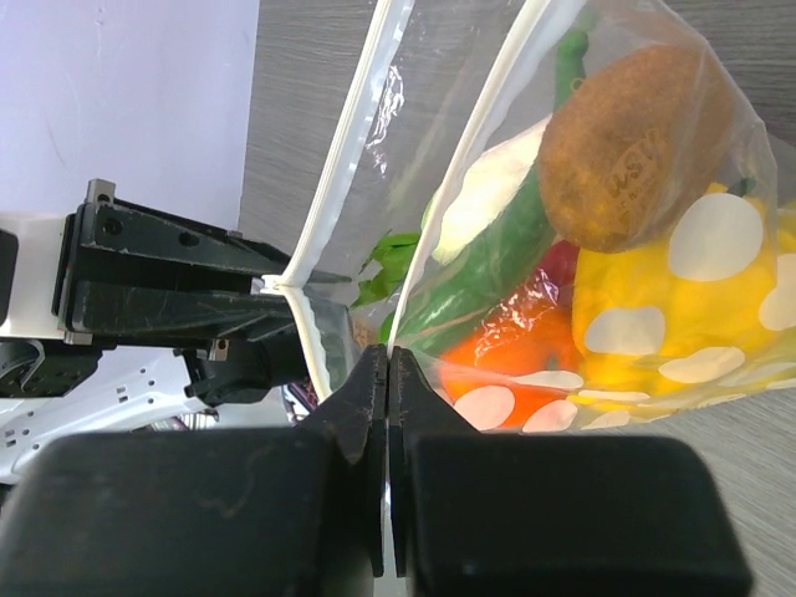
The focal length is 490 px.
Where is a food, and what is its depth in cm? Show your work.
Location: (637, 143)
Edges: (580, 88), (692, 201)
Size in the image = √((692 - 580)² + (201 - 88)²) = 159 px
Actual size ≈ 6.2 cm
Distance from the camera = focal length × actual size / size in the image = 490 × 6.2 / 159 = 19.1 cm
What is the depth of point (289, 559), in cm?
3.1
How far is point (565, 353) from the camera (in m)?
0.208
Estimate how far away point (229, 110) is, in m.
0.734
